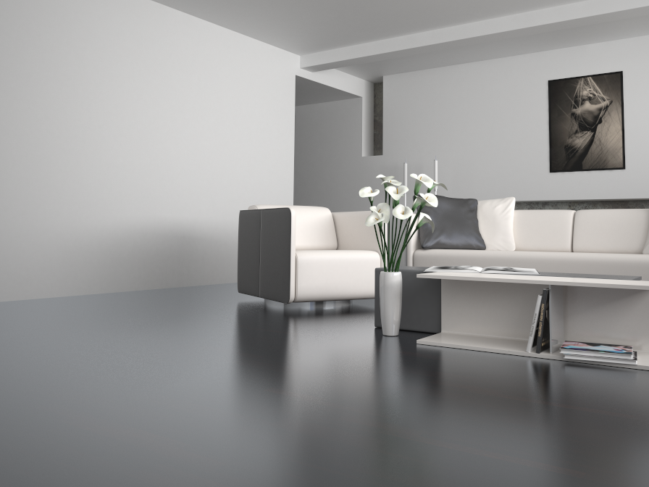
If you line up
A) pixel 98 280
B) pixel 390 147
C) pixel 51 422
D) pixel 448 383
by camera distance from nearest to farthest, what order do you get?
pixel 51 422 → pixel 448 383 → pixel 98 280 → pixel 390 147

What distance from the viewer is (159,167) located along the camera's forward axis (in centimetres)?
553

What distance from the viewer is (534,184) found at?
688 cm

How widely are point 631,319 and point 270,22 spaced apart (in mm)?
4402

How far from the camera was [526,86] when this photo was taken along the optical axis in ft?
22.6

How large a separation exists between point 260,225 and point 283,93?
2.84m

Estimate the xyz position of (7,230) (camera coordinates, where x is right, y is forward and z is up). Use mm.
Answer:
(-2213, 4474, 91)

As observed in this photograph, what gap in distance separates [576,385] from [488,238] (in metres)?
2.99

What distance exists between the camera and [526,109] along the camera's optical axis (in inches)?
272

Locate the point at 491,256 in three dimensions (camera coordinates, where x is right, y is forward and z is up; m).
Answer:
(1.21, 4.64, -0.09)

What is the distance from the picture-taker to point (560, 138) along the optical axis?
6.69 m

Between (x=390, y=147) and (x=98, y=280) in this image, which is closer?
(x=98, y=280)

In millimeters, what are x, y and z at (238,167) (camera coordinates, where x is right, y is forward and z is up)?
(-857, 6328, 756)

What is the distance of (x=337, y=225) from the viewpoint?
4911 mm

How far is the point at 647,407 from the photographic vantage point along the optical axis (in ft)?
6.32

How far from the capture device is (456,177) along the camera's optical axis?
7407mm

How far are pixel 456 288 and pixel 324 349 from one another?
0.78m

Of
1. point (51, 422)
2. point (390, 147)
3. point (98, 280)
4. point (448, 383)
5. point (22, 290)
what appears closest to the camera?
point (51, 422)

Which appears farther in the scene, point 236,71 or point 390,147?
point 390,147

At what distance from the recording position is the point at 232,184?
20.6 ft

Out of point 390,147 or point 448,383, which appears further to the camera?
point 390,147

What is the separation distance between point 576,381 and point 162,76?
175 inches

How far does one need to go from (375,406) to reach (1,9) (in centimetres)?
403
